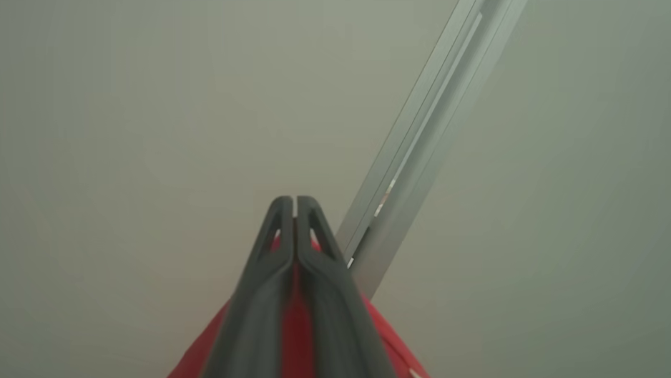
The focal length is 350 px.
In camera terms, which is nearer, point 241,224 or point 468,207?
point 241,224

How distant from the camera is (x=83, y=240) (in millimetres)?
291

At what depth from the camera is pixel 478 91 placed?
1.245 feet

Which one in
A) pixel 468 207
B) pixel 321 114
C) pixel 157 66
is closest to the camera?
pixel 157 66

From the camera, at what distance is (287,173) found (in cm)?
34.4

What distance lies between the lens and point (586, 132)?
43.6 centimetres

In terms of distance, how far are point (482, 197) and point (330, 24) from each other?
9.84 inches

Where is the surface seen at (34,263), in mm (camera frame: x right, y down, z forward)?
(-264, 66, 279)

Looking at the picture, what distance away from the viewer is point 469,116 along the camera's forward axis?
1.278 ft

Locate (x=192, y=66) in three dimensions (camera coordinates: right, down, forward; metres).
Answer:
(-0.127, -0.110, 0.301)

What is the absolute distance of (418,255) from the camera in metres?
0.406

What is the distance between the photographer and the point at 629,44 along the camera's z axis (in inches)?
17.27

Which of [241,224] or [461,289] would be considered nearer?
[241,224]

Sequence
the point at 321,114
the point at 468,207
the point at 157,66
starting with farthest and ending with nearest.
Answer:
the point at 468,207 → the point at 321,114 → the point at 157,66

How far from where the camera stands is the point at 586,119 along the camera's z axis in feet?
1.422

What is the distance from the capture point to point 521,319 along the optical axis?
455 mm

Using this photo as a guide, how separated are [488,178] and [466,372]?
237 millimetres

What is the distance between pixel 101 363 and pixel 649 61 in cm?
70.3

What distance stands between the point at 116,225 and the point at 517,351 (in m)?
0.485

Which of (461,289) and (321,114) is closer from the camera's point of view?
(321,114)

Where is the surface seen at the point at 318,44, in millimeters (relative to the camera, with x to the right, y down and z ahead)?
(-16, -138, 332)

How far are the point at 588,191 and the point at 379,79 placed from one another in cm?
30.2

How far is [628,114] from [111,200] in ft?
1.930
